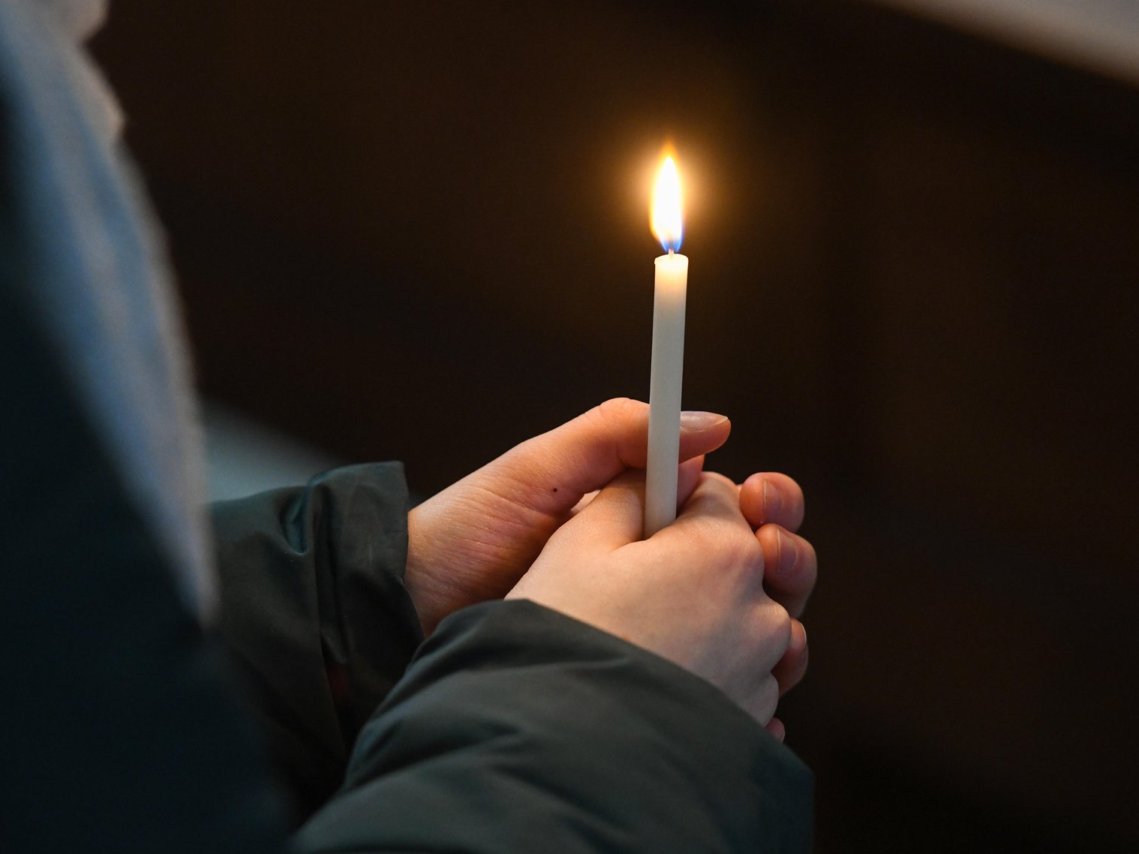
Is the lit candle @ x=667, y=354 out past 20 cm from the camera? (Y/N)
Y.
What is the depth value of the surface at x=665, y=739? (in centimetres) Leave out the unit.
36.1
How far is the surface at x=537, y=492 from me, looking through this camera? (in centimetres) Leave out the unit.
55.0
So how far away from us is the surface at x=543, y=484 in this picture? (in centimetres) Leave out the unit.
55.0
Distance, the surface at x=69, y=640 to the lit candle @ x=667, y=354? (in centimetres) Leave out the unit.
22.8
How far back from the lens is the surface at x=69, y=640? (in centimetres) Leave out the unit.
27.9
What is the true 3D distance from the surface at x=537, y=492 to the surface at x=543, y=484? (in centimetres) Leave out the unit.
0.3
